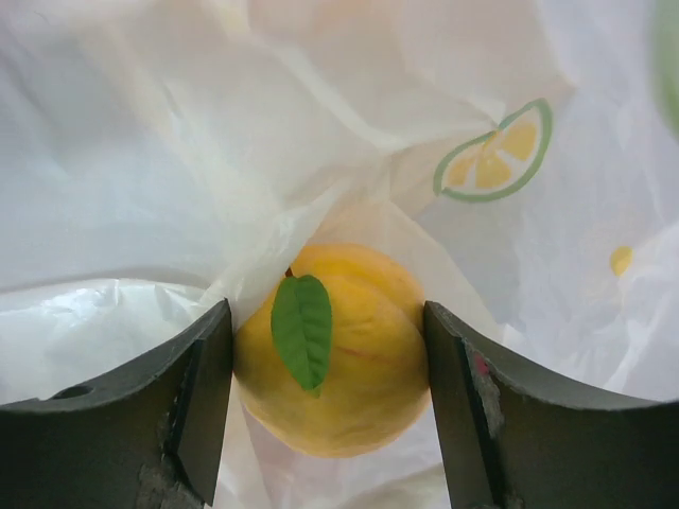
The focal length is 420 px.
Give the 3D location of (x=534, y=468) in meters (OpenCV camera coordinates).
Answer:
(0.031, 0.034, 0.066)

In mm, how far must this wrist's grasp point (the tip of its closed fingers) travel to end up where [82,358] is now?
131

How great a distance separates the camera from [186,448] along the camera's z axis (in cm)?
9.1

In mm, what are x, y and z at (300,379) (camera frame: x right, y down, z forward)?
(-10, 32, 109)

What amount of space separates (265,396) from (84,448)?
71mm

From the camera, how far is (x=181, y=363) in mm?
94

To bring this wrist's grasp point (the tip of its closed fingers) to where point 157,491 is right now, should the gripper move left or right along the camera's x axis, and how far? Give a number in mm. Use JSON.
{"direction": "left", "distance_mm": 32}

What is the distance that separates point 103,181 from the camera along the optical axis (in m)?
0.195

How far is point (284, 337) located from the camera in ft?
0.369

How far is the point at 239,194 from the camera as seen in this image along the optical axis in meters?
0.207

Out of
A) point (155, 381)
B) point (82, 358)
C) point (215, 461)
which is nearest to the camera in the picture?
point (155, 381)

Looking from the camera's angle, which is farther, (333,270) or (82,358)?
(82,358)

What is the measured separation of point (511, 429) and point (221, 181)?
173 mm

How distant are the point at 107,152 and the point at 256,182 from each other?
0.071m

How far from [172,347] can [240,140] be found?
0.128m

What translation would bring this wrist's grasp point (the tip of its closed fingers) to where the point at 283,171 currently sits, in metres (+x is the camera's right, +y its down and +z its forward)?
(-0.025, -0.063, 0.059)

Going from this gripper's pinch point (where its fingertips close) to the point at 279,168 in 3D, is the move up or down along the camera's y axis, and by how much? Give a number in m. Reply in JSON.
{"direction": "up", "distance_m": 0.064}

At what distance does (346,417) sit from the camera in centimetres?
11.9

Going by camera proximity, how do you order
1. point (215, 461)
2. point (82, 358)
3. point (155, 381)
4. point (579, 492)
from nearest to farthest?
point (579, 492)
point (155, 381)
point (215, 461)
point (82, 358)

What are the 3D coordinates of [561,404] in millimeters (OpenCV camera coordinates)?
(33, 22, 60)

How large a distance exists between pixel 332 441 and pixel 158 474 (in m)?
0.058

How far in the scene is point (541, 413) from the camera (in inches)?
2.48

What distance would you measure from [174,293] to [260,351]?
3.97 inches

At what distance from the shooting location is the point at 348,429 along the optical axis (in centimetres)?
12.1

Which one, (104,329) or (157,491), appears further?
(104,329)

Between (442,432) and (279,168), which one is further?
(279,168)

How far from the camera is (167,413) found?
0.081 m
